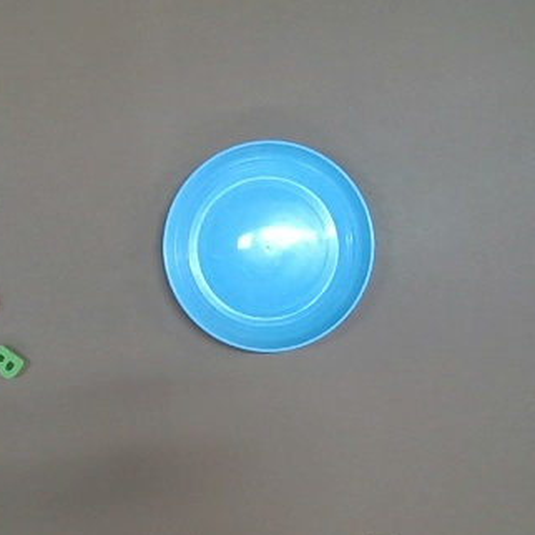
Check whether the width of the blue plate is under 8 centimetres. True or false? false
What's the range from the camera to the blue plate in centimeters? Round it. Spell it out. sixty-two centimetres
